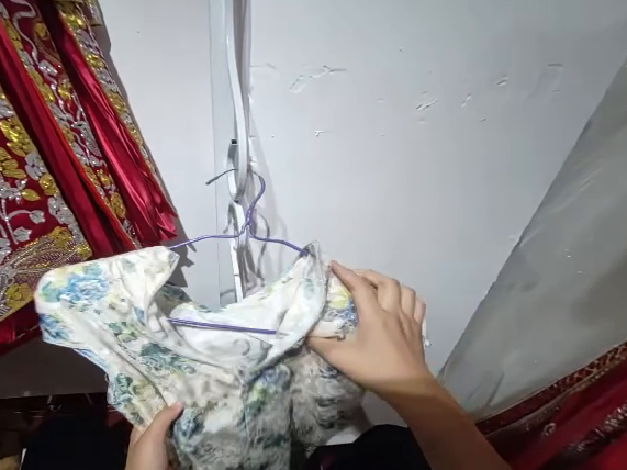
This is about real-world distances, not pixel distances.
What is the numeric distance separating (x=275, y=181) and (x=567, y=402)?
1.767 ft

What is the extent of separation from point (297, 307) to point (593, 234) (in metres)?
0.485

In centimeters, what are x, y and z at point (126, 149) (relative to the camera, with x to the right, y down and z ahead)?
(-26.7, -16.6, 46.1)

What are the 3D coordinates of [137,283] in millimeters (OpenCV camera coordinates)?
(-166, 59, 293)

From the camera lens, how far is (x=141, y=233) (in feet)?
1.712

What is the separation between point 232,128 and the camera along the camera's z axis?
1.398ft

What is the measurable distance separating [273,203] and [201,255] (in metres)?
0.370

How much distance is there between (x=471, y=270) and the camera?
666 mm

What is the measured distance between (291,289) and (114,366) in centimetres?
21.0

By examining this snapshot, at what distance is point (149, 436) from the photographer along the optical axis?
27.6cm

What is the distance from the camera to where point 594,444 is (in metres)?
0.439

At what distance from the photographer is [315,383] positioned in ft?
1.247

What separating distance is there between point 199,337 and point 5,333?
189 mm

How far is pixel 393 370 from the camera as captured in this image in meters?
0.298

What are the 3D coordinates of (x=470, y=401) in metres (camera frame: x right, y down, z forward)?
(0.339, 0.497, 0.840)

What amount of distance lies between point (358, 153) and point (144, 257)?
319mm

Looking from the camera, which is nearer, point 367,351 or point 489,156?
point 367,351

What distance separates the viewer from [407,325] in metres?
0.332

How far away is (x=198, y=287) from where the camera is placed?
0.801 metres
